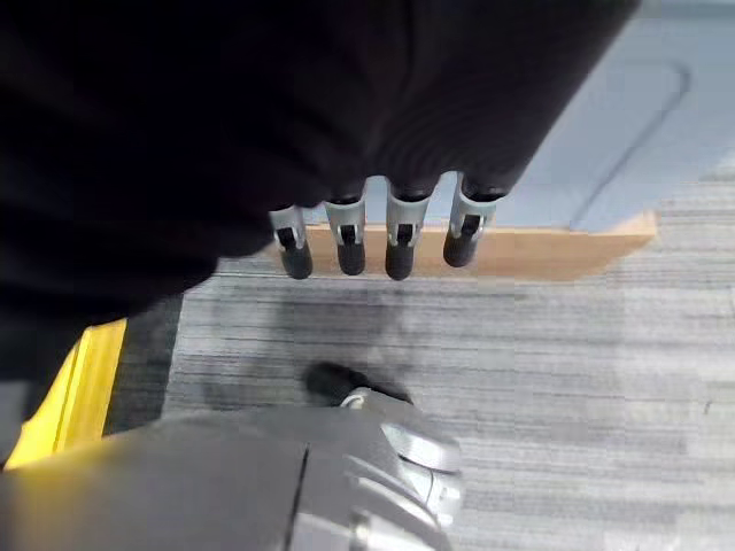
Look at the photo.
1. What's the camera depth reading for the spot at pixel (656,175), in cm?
approximately 28.5 centimetres
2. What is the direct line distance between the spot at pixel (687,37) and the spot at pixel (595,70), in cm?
approximately 3.8 centimetres
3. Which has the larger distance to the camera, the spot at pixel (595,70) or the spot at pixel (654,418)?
the spot at pixel (654,418)
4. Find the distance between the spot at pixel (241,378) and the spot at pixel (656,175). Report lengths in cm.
approximately 55.7 centimetres
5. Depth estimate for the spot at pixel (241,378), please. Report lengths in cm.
approximately 58.0 centimetres
